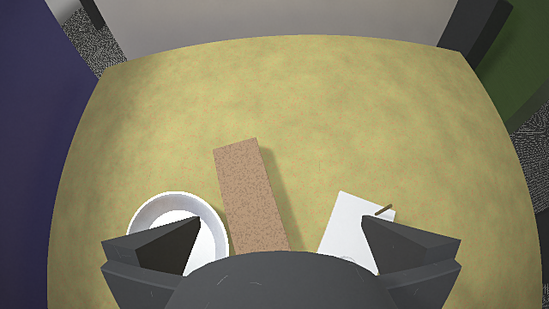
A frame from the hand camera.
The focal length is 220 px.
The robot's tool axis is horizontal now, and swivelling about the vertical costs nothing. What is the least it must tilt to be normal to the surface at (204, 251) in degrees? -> About 90 degrees.
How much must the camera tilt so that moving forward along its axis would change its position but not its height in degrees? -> About 63 degrees.
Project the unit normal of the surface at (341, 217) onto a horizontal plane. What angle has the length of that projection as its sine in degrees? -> About 0 degrees.
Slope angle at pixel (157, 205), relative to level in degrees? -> About 44 degrees.
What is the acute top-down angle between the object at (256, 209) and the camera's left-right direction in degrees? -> About 73 degrees.
